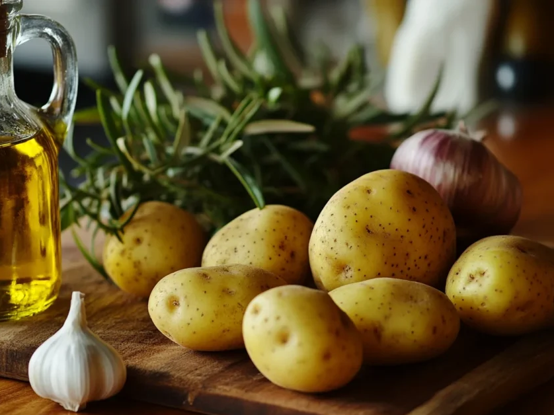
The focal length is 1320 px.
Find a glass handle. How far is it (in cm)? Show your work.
Position in the image: (62, 69)
Edges: (43, 16), (62, 144)
Size in the image = √((62 − 43)² + (144 − 16)²) = 129 px
Physical size ≈ 6.5 cm
Depth = focal length × physical size ÷ size in the image = 1320 × 6.5 ÷ 129 = 66.5 cm
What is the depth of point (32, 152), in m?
0.63
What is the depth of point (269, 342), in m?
0.54
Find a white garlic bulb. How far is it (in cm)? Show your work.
Position in the image: (75, 363)
Edges: (73, 293), (78, 410)
Size in the image = √((78 − 73)² + (410 − 293)²) = 117 px
Physical size ≈ 4.9 cm
Depth = focal length × physical size ÷ size in the image = 1320 × 4.9 ÷ 117 = 55.3 cm
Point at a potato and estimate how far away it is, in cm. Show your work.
Position in the image: (383, 232)
Edges: (309, 245), (451, 221)
Size in the image = √((451 − 309)² + (245 − 221)²) = 144 px
Physical size ≈ 6.6 cm
Depth = focal length × physical size ÷ size in the image = 1320 × 6.6 ÷ 144 = 60.5 cm
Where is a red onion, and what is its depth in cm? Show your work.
Position in the image: (465, 178)
Edges: (413, 135), (515, 223)
Size in the image = √((515 − 413)² + (223 − 135)²) = 135 px
Physical size ≈ 6.8 cm
Depth = focal length × physical size ÷ size in the image = 1320 × 6.8 ÷ 135 = 66.5 cm
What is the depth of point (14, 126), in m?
0.63
